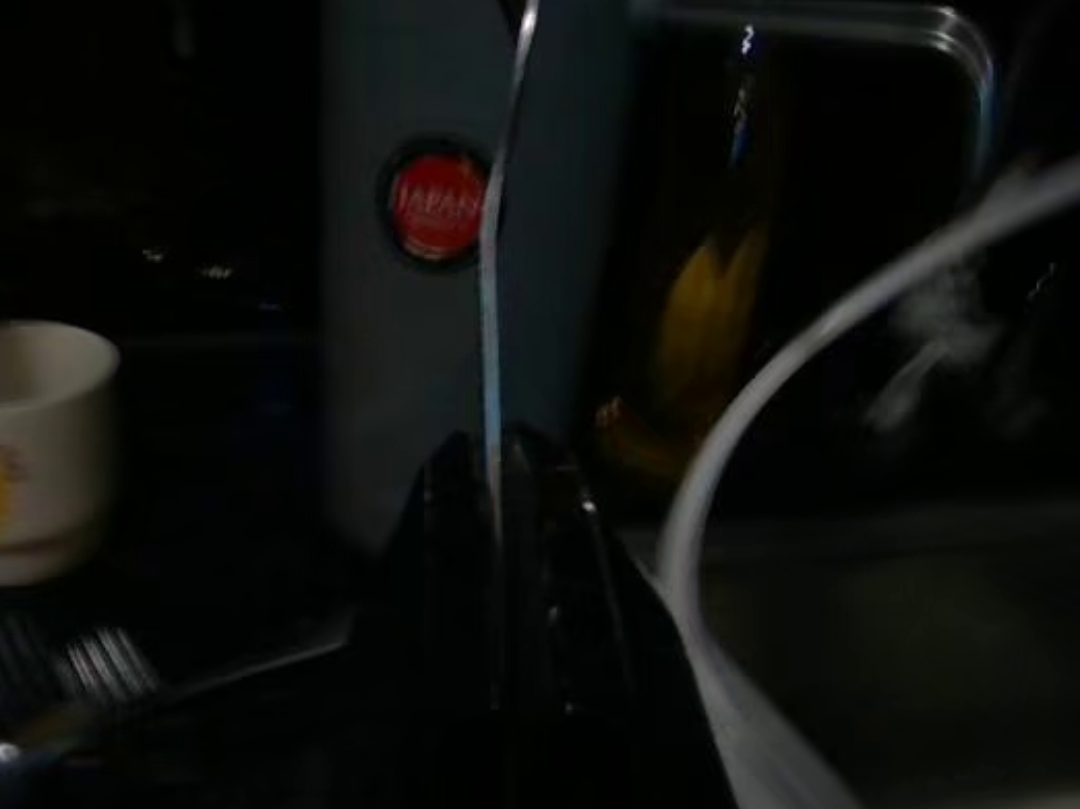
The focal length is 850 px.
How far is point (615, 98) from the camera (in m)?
0.285
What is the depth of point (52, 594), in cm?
32.0
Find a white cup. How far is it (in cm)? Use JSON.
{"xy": [25, 510], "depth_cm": 30.1}
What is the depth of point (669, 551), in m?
0.320
